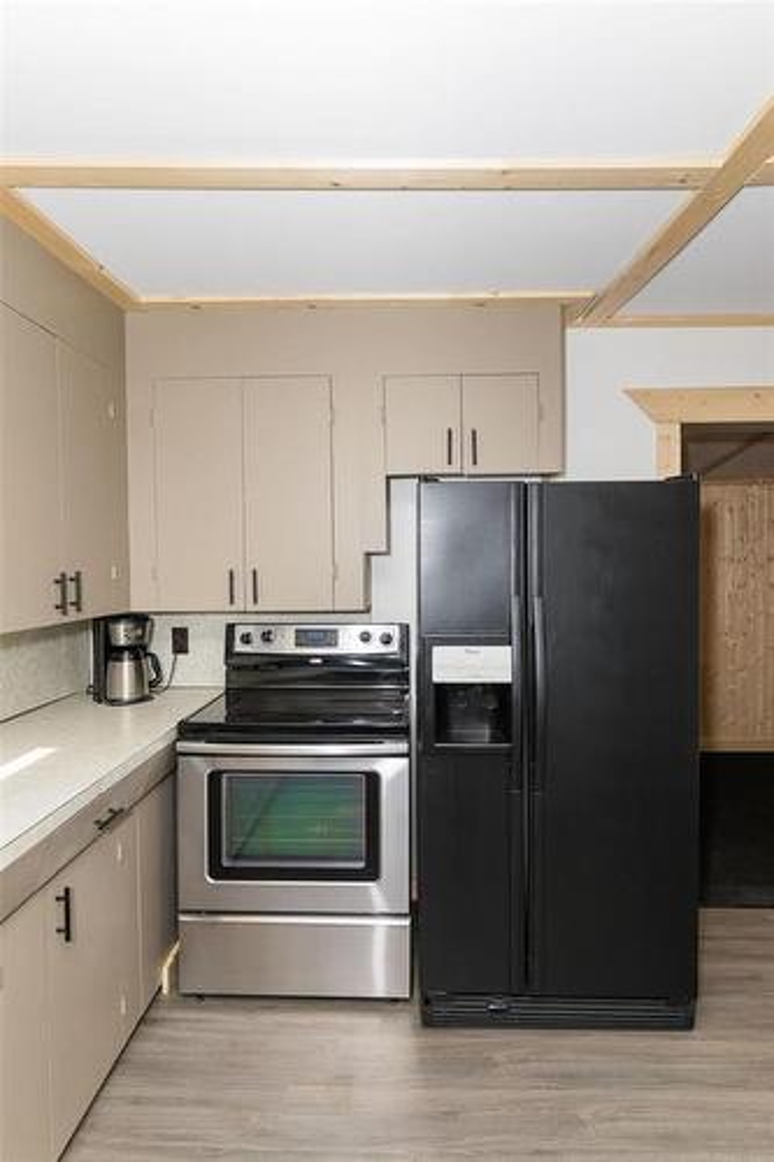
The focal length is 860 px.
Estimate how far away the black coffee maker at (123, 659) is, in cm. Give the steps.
Edge pixels: (128, 613), (128, 705)
Actual span ≈ 34.8 cm
Span in the image = 705 − 613 = 92 px
Depth = focal length × actual span / span in the image = 860 × 34.8 / 92 = 325.3 cm
